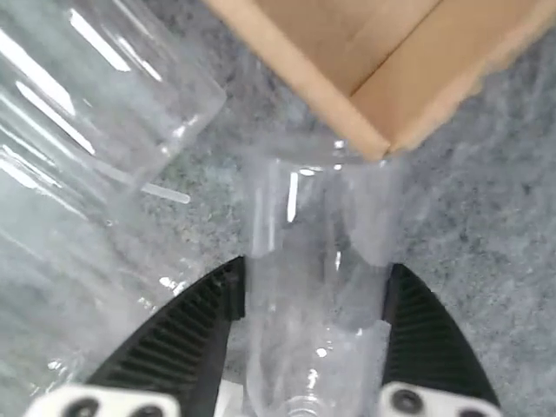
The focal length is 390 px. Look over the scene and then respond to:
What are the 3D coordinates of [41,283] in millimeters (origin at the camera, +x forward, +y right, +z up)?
(137, -85, -26)

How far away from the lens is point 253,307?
0.136 meters

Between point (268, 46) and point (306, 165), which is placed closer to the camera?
point (268, 46)

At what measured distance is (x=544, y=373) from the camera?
15.9cm

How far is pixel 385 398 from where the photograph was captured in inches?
2.93

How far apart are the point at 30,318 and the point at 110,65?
0.312 feet

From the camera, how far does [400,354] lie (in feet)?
0.301

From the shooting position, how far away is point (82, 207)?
0.128 m

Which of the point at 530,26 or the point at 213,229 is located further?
the point at 213,229

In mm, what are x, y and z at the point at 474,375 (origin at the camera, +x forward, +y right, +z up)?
(84, 40, -36)

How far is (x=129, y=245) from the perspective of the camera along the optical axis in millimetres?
134

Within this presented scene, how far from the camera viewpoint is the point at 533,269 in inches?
5.64

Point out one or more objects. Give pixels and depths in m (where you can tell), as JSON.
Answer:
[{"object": "side bottle", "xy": [78, 131], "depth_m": 0.120}, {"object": "gripped bottle", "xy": [313, 340]}]

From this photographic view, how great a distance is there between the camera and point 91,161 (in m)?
0.123

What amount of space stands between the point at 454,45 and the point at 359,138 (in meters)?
0.035

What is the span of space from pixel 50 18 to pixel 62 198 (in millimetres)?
53

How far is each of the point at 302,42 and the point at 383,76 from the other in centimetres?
2.6
